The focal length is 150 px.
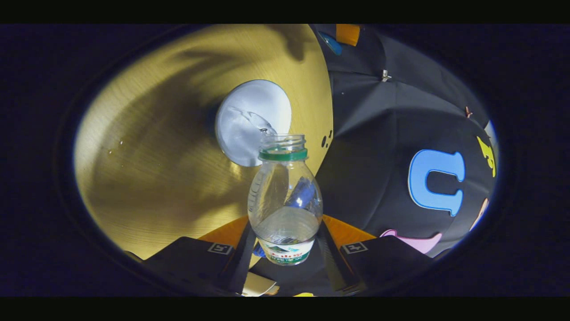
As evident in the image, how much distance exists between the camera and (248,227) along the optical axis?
0.115 meters

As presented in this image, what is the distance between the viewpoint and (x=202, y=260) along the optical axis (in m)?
0.057

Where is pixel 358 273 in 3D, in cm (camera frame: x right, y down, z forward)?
(3.7, 5.4, 4.8)

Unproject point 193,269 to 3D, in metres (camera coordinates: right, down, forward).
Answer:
(-0.044, 0.054, 0.047)

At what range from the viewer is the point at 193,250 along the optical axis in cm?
6.4

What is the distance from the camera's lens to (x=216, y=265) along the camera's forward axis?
0.056 meters

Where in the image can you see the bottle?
(285, 200)

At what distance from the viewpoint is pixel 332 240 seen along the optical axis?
90 millimetres

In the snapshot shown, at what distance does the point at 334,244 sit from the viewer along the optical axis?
0.084 m

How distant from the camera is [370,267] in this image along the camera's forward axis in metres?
0.049

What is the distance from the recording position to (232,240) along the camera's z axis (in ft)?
0.295
